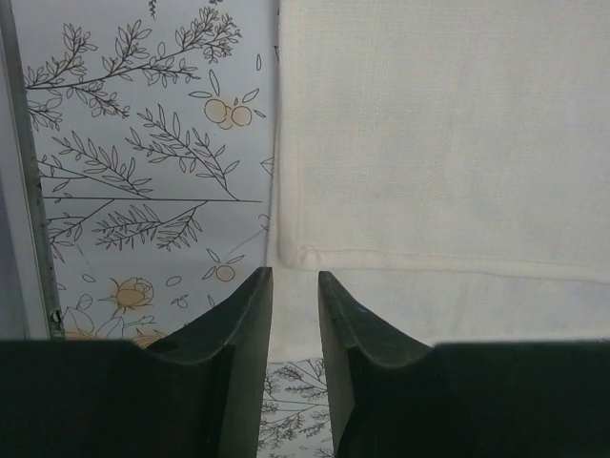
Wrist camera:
**From the fingertips, how far forward (along the gripper axis) is the cloth seen at 443,159?**
Approximately 2.1 inches.

**hand lined up w/ the cloth seen at 443,159 to within 1.7 inches? Write 1 for yes and 0 for no.**
0

